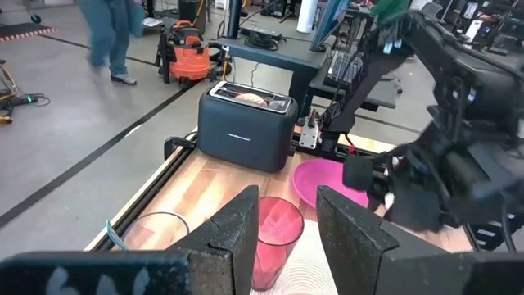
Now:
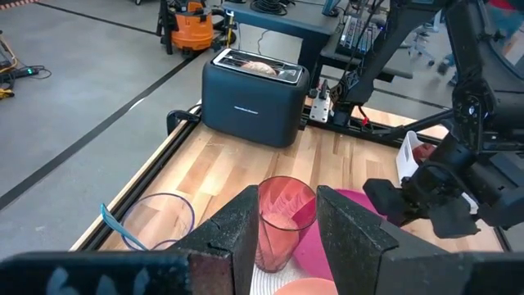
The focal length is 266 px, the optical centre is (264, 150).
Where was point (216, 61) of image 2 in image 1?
[212, 93]
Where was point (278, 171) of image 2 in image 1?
[269, 194]
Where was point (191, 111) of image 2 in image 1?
[187, 138]
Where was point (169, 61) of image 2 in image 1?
[166, 90]
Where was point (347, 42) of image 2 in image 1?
[334, 75]
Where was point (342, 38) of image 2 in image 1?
[330, 71]
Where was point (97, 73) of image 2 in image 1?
[95, 101]
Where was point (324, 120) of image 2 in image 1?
[313, 146]
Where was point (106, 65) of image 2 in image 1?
[104, 93]
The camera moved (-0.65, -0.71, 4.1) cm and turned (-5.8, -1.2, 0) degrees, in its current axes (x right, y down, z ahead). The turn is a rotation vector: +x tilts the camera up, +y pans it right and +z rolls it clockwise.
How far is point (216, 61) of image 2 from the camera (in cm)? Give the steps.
Same point in image 1: (212, 93)
Lens distortion: small
Without the rotation = (212, 93) rotated by (5.8, 1.2, 0) degrees = (216, 64)
Disparity in y = 64 - 61 = 3 px, too small to triangulate
Depth ≈ 58.8 cm
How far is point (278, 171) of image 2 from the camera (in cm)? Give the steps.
Same point in image 1: (269, 194)
Lens distortion: small
Without the rotation = (269, 194) rotated by (5.8, 1.2, 0) degrees = (274, 167)
Disparity in x = 274 - 278 = -4 px, too small to triangulate
Depth ≈ 61.5 cm
